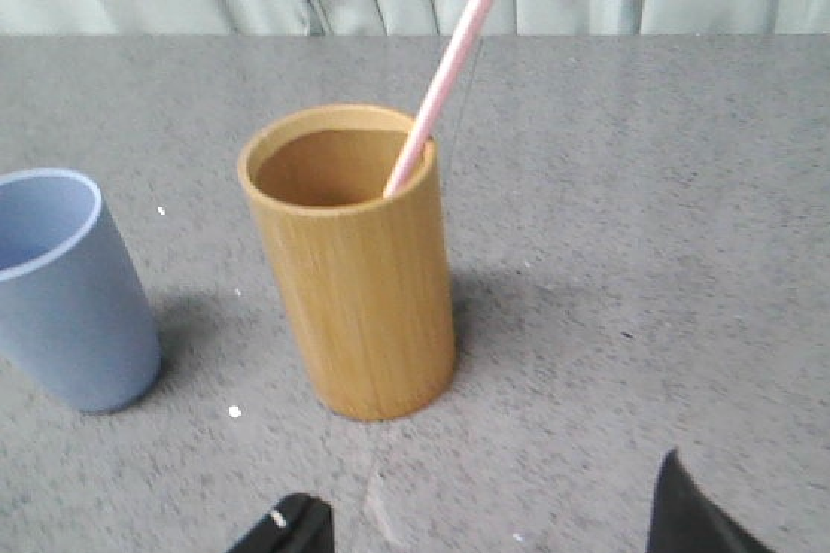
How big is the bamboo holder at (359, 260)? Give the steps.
True span ~ 14.9 cm
Edges: (318, 108), (422, 405)
Span in the image = sqrt((422 - 318)**2 + (405 - 108)**2) = 315 px
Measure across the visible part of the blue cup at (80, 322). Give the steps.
True span ~ 11.7 cm
Edges: (80, 175), (80, 409)
Span in the image = 409 - 175 = 234 px
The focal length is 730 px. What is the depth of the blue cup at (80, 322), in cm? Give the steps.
Distance = focal length * true span / span in the image = 730 * 11.7 / 234 = 36.5 cm
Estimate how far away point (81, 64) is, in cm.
67.1
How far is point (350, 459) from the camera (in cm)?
35.7
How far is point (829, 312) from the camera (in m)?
0.41
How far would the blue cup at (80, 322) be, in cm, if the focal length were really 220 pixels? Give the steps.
Distance = focal length * true span / span in the image = 220 * 11.7 / 234 = 11.0 cm
